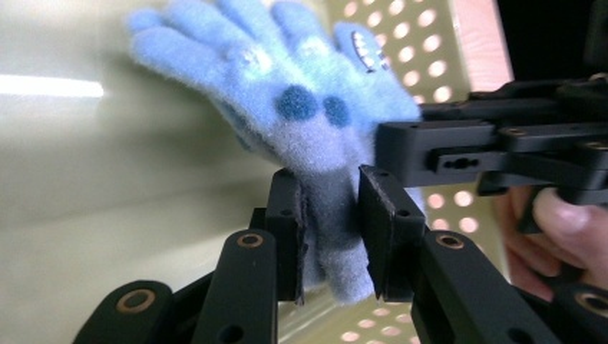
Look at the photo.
hey which is further back, the glove at pixel (287,86) or the spot at (446,111)
Tell me briefly. Probably the spot at (446,111).
How far is the spot at (521,53) from where the picture was taken? Tell me briefly. The depth is 649mm.
How far does the spot at (458,212) lie from the point of view of this shot? Tell me briefly. That's 177mm.
Would you say the spot at (217,91) sits under 100mm away from the camera? Answer yes or no. Yes
How far off is the spot at (340,255) from whoever took this picture? Tell me briefly. Somewhere near 94mm.
the spot at (220,244) further from lens than the spot at (56,151)
Answer yes or no. Yes
What is the true 3D distance from the spot at (521,53) to the glove at pixel (287,86)? Tell me briefly. About 757mm, straight-line.
Distance of the spot at (340,255) relative to the spot at (458,212)? Tell me briefly. Just about 113mm.
